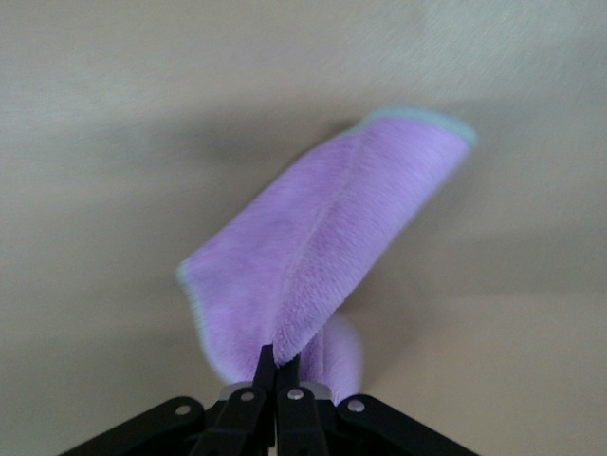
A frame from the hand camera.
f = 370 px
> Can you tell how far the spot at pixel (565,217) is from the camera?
The spot at pixel (565,217) lies at roughly 19.8 cm from the camera.
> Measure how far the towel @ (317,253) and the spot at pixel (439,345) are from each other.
The spot at pixel (439,345) lies at a distance from the towel @ (317,253) of about 12.5 cm.
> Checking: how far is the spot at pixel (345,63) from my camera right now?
The camera depth at the spot at pixel (345,63) is 18.7 cm.
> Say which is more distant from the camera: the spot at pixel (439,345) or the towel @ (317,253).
Between the spot at pixel (439,345) and the towel @ (317,253), the more distant from the lens is the spot at pixel (439,345).
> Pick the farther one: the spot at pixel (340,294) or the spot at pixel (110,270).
Of the spot at pixel (340,294) and the spot at pixel (110,270), the camera is farther from the spot at pixel (110,270).
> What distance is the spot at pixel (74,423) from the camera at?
Looking through the camera, the spot at pixel (74,423) is about 30.3 cm away.
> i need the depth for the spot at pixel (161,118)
The range from the camera to the spot at pixel (161,118) is 20.9 cm.
